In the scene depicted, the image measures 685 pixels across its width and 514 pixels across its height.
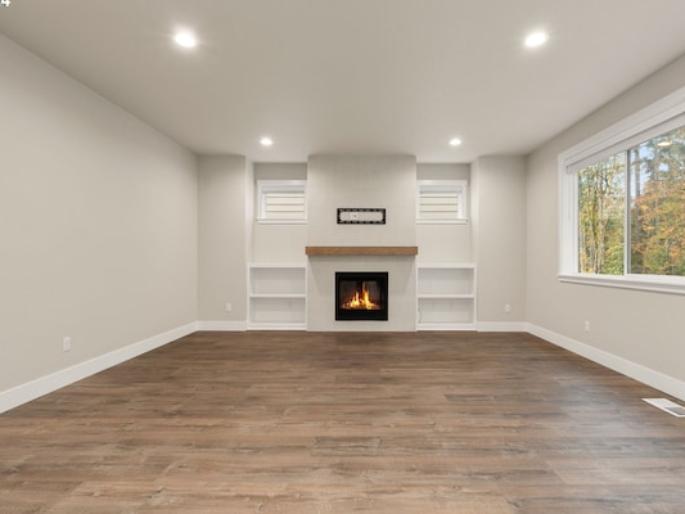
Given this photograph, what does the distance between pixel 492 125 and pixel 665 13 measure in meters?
1.98

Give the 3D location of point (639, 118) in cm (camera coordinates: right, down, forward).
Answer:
(267, -124, 312)

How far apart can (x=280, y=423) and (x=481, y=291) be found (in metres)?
4.06

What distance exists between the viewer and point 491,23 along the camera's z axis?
240 cm

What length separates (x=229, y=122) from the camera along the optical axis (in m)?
4.31

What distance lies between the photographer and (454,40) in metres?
2.59

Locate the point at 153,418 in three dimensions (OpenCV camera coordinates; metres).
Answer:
(-1.27, 1.09, 2.50)

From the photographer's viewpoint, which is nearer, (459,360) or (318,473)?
(318,473)

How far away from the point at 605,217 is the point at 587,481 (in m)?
3.16

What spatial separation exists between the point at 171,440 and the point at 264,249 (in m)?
3.99

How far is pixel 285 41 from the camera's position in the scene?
8.82 ft

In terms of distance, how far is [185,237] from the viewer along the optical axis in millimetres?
5339

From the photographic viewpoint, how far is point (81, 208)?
3.47 metres

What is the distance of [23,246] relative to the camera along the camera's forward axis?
9.46 ft

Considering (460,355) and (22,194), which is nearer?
(22,194)

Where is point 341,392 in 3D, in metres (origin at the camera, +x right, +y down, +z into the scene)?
(0.00, 1.11, 2.93)

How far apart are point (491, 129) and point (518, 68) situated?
56.1 inches

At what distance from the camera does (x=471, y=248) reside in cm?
578

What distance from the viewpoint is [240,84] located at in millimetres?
3345

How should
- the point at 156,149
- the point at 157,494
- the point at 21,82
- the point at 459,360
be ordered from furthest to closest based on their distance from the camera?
the point at 156,149 > the point at 459,360 > the point at 21,82 > the point at 157,494

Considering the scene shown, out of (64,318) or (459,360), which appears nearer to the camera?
(64,318)

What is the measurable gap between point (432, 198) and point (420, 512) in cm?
503

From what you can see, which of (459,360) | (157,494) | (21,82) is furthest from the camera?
(459,360)
